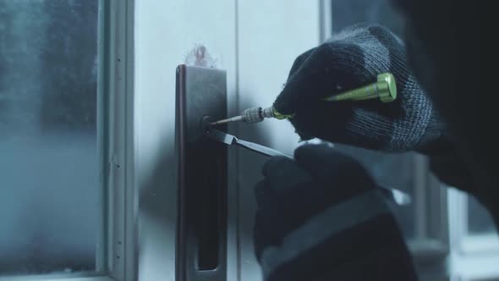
Does the point at 343,47 sit beyond the 30 cm mark from the camera? Yes.
Does the flat pry tool located at 272,151 sit beyond the 100 cm mark from the camera? No.
Does the gray striped glove located at 353,73 sit beyond the 31 cm mark from the camera? Yes.
Does the screwdriver located at 353,95 sit beyond the 90 cm mark from the camera? No.
Does the point at 299,234 sit beyond the 20 cm mark from the camera? Yes.
